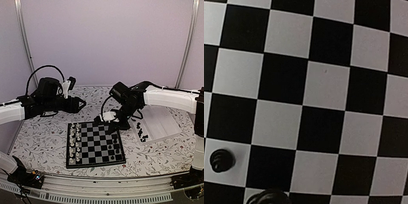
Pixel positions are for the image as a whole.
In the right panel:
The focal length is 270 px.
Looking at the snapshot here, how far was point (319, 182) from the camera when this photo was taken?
7.46 inches

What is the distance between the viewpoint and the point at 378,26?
19.8cm

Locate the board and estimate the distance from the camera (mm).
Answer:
(285, 78), 184 mm

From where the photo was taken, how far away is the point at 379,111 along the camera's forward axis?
19.8 centimetres

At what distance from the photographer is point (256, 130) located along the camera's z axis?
0.180 m

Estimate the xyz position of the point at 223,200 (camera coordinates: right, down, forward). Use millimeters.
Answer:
(-57, 71, 176)

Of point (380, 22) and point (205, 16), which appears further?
point (380, 22)

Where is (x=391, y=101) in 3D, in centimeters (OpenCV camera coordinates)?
(6.6, 0.0, 20.0)

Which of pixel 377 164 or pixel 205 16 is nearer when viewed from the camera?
pixel 205 16

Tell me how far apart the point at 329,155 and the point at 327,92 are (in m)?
0.045

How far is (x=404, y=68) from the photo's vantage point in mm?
203

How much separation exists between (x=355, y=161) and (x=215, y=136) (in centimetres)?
10.2

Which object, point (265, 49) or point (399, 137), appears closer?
point (265, 49)

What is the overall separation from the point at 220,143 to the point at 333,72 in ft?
0.305

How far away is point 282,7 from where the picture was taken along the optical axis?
0.601 feet

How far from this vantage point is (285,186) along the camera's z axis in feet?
0.605

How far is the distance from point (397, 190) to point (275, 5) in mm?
173

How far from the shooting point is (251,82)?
0.589 ft
